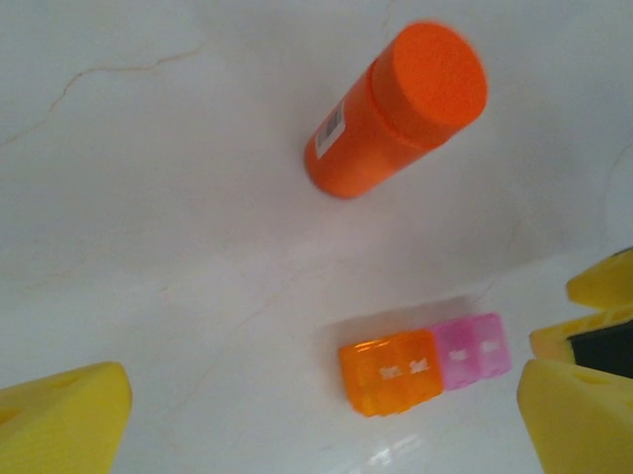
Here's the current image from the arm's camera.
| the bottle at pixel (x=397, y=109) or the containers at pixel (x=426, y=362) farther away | The containers |
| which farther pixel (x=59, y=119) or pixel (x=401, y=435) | Pixel (x=401, y=435) |
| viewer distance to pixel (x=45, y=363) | 0.18 m |
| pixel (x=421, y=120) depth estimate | 0.16 m |
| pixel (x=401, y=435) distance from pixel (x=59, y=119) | 0.27 m |
